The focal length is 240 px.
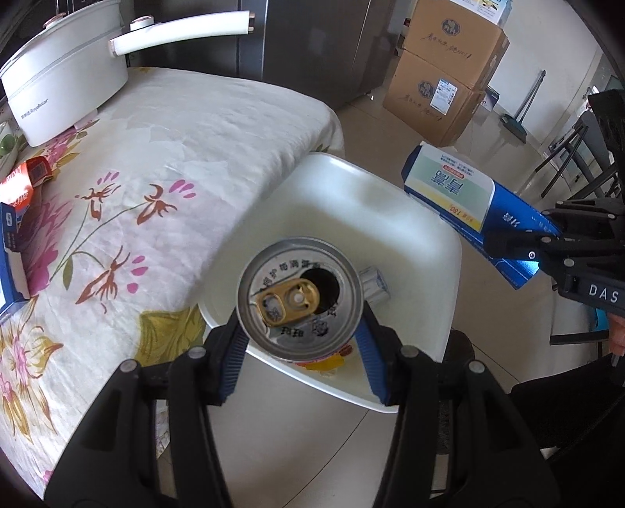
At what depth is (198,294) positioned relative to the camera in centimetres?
14.4

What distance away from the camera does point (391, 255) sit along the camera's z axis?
33.3 cm

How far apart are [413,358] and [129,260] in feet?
0.541

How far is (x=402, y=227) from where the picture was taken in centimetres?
28.9

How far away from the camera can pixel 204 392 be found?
62 mm

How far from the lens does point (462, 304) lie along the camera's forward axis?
49.5 cm

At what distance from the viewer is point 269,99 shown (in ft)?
0.775

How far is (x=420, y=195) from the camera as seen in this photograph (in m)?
0.164

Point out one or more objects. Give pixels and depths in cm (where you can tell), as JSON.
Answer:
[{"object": "flowered cloth", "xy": [164, 156], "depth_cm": 17.6}, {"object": "white bin", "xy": [437, 242], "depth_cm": 26.6}, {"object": "red drink can", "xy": [298, 299], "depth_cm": 8.4}, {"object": "white pot", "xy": [66, 78]}]

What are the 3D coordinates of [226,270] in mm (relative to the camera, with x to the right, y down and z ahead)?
(-69, 22, 212)

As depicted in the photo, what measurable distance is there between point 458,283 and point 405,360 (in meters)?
0.189

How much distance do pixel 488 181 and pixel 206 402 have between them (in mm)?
196

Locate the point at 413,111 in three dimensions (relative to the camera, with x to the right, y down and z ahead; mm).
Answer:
(449, -543, 784)

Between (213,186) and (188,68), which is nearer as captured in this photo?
(213,186)

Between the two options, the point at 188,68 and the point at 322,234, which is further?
the point at 188,68

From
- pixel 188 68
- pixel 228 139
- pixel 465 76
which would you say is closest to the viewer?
pixel 228 139

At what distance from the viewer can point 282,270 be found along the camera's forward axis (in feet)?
0.297

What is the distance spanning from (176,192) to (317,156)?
0.160 meters
